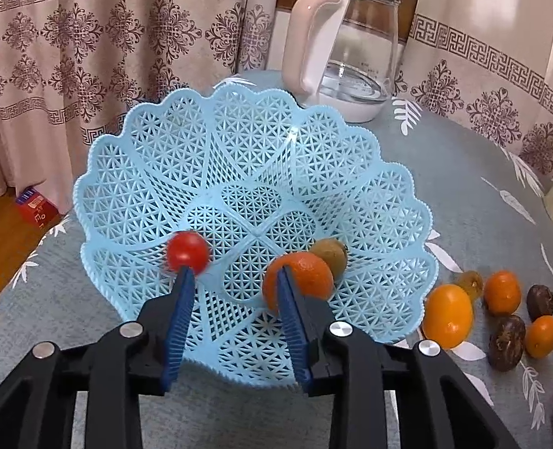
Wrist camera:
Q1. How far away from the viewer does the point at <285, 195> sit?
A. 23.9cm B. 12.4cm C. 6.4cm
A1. A. 23.9cm

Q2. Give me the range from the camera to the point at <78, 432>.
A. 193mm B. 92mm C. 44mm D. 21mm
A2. B. 92mm

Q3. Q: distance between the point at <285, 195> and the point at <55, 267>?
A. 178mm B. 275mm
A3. A. 178mm

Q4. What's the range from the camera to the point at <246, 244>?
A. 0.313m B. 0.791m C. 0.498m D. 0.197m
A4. D. 0.197m

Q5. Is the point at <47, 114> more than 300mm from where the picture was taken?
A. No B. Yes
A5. B. Yes

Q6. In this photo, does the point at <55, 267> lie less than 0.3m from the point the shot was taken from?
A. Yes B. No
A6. A. Yes

